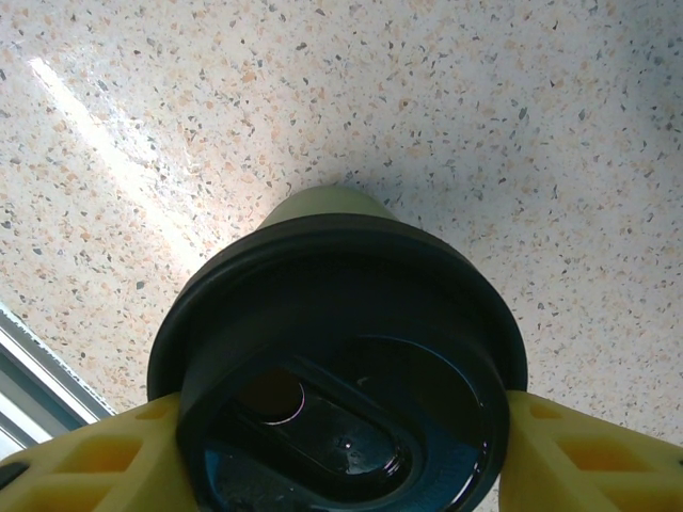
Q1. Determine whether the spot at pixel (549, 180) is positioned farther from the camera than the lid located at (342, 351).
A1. Yep.

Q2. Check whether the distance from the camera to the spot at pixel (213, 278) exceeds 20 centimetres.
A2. Nope.

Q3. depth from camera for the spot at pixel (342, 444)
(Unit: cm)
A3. 8.8

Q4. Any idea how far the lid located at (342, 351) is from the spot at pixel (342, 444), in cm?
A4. 2.4

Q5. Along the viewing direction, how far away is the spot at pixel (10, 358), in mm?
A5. 212

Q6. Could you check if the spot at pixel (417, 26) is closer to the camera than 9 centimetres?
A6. Nope.

